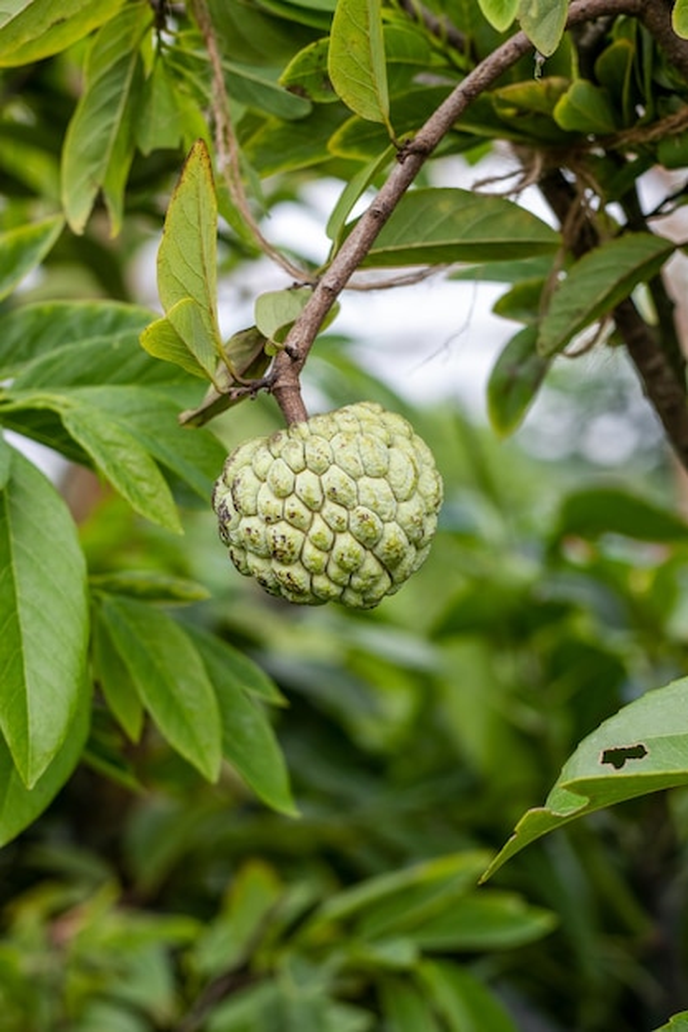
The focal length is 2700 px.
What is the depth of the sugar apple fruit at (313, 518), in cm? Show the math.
Endpoints: (212, 498), (443, 498)
True size ~ 7.4 cm
Size in pixels = 443 - 212 = 231 px
Distance from the camera = focal length * true size / size in pixels = 2700 * 7.4 / 231 = 86.5 cm
